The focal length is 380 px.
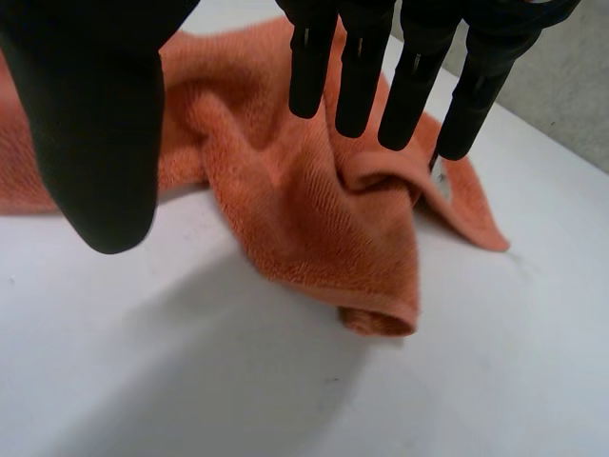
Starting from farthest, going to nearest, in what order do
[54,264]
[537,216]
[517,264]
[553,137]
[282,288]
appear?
[553,137] > [537,216] > [517,264] > [282,288] > [54,264]

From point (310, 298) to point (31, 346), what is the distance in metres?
0.116

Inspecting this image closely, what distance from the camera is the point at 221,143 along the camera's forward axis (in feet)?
0.690

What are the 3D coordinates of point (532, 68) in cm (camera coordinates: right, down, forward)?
(33.9, -23.1, 54.5)

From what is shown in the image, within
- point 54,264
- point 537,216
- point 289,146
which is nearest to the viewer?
point 54,264

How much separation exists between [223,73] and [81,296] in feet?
0.440

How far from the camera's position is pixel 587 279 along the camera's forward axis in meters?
0.302

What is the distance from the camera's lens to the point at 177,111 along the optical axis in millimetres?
204

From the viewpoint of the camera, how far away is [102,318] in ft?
0.480

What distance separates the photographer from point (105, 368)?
0.135 metres

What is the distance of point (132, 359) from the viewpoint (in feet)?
0.461

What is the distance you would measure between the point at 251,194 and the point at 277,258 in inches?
1.54

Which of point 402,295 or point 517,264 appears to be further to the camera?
point 517,264

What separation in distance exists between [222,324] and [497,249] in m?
0.217

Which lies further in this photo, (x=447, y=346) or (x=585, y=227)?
(x=585, y=227)

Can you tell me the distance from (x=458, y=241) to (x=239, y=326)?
17.9 centimetres

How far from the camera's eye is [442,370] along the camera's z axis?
0.619ft

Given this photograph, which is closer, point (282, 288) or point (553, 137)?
point (282, 288)

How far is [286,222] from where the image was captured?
20.6 cm

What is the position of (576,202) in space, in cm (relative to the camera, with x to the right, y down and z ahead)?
(30.6, -2.6, 41.4)

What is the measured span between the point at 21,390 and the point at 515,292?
272 mm

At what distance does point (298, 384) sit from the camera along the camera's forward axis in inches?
6.19

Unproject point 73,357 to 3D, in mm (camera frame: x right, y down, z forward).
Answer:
(-82, 47, 134)
